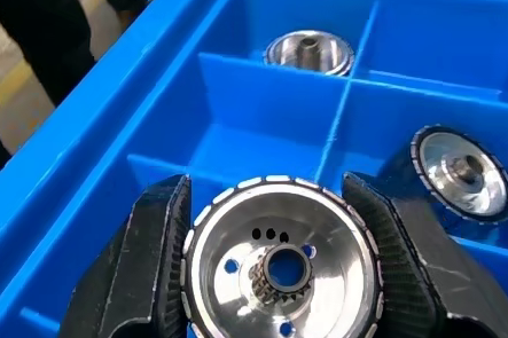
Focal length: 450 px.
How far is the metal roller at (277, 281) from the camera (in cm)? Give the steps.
Real size ≈ 3.4 cm
Opposite edges: (184, 281), (380, 281)
Apparent size = 380 - 184 = 196 px
Distance = focal length × real size / apparent size = 450 × 3.4 / 196 = 7.8 cm
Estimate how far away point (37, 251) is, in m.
0.113
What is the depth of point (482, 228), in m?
0.131
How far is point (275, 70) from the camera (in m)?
0.160
